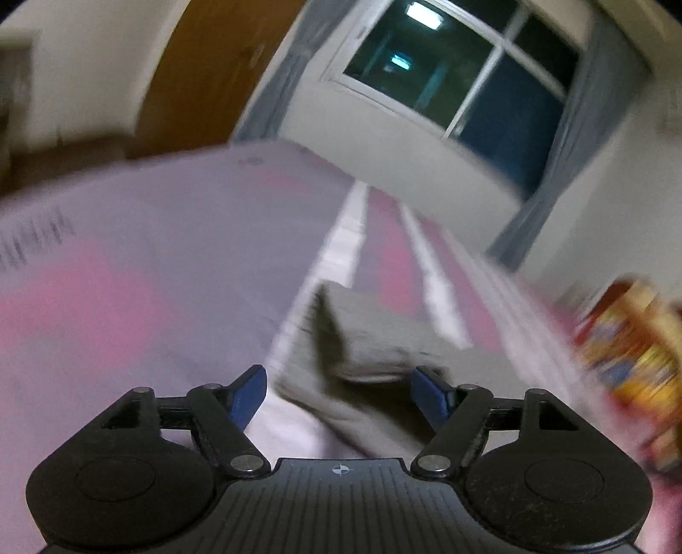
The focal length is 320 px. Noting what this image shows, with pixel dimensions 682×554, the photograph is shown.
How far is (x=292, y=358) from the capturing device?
0.250 meters

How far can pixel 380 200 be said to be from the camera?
43.66 inches

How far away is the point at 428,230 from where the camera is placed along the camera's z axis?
3.589 ft

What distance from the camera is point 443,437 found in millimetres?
72

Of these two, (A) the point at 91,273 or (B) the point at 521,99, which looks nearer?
(A) the point at 91,273

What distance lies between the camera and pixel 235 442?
69 mm

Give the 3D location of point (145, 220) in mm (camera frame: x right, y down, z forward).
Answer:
(-211, -84, 288)

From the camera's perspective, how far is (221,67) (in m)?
1.552

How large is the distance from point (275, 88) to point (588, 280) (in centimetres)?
230.0

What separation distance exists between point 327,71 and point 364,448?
2.087 metres

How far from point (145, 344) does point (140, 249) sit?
0.112 m

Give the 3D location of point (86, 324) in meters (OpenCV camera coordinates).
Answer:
(-0.179, 0.019, 0.168)

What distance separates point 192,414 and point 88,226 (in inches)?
10.58

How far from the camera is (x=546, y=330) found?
34.52 inches

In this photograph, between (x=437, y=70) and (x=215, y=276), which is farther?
(x=437, y=70)

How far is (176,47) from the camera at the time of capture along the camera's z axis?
144.6 centimetres

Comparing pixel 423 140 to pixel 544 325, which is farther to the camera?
pixel 423 140
